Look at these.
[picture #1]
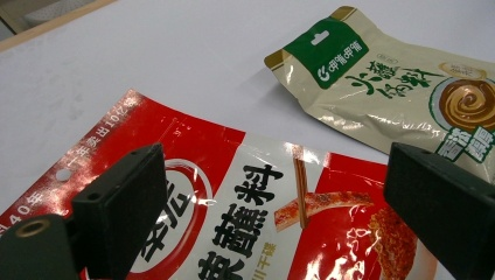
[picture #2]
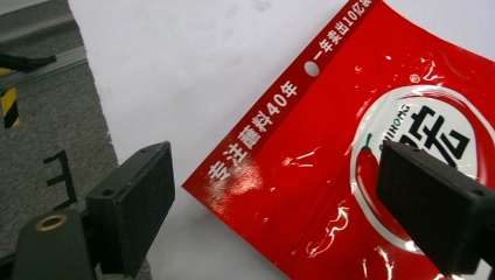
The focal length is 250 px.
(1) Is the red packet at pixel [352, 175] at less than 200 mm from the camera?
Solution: Yep
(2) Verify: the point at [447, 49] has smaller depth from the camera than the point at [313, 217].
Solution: Nope
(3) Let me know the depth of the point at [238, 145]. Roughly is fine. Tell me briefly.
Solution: Maybe 110 mm.
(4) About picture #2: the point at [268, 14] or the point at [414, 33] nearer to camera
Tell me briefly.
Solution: The point at [414, 33] sits closer.
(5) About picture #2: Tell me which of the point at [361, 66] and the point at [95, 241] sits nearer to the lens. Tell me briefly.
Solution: Looks like the point at [95, 241].
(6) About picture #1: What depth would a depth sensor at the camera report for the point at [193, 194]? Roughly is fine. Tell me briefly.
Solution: About 158 mm.
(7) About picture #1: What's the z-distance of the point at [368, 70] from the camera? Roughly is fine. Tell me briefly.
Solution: It's about 205 mm away.
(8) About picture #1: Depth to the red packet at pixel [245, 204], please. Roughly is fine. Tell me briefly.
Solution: The red packet at pixel [245, 204] sits about 147 mm away.
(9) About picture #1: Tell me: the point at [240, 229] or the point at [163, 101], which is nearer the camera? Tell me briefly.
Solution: Going with the point at [240, 229].
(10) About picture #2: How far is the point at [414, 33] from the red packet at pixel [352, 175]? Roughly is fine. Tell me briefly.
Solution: roughly 102 mm
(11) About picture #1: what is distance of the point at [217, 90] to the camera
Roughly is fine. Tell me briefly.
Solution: Maybe 219 mm.
